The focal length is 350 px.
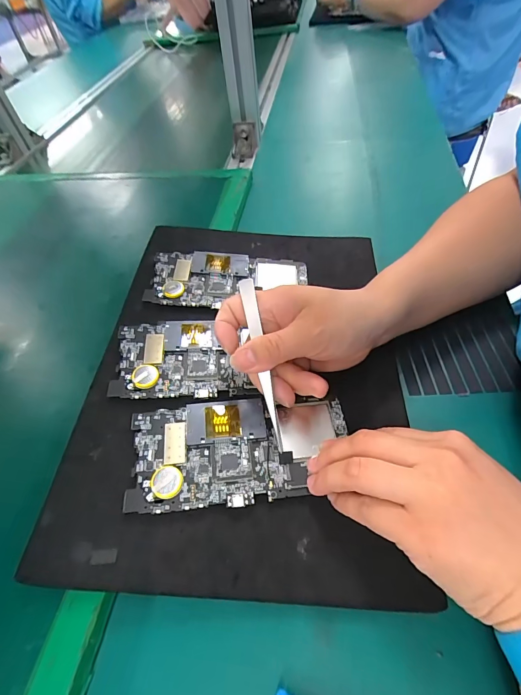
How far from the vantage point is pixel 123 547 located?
0.701 ft

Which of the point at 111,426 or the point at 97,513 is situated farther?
the point at 111,426

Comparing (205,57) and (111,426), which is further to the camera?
(205,57)

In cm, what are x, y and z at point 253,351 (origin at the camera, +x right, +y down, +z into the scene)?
(-0.5, 0.3, 23.6)

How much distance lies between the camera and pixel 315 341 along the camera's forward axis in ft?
0.763

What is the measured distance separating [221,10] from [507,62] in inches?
37.13

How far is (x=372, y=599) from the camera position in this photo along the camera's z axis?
20.3cm

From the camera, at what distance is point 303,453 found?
24.8 centimetres

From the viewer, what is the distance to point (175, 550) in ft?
0.716

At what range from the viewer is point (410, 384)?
29.8cm

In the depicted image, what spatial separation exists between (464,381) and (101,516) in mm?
292

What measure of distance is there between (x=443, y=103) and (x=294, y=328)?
1135 millimetres

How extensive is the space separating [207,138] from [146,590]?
133.4 cm

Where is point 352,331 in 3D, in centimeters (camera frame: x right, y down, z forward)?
(6.2, -1.1, 23.8)

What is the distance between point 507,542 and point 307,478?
11.0 centimetres

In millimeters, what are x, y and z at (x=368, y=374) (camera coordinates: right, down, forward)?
(94, 24, 304)

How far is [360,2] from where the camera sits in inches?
37.28

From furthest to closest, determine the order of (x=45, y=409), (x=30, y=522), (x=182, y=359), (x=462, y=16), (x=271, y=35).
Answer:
(x=271, y=35) → (x=462, y=16) → (x=45, y=409) → (x=30, y=522) → (x=182, y=359)

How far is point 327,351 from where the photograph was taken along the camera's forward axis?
0.779 feet

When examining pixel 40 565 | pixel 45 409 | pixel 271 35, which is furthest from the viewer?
pixel 271 35

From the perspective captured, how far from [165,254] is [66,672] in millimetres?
319

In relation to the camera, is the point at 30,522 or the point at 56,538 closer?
the point at 56,538

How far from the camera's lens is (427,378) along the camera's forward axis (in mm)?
300
